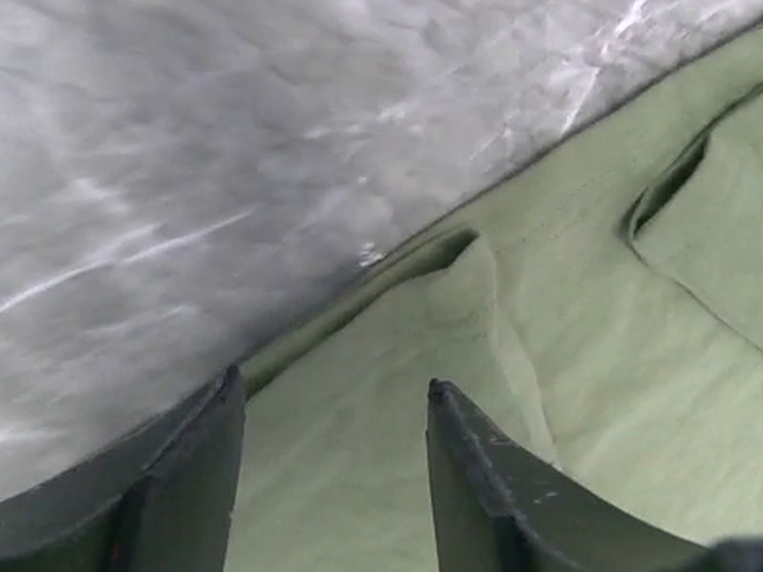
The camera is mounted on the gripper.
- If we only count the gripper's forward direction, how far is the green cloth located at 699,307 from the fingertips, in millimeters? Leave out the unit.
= 72
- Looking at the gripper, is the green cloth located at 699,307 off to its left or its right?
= right
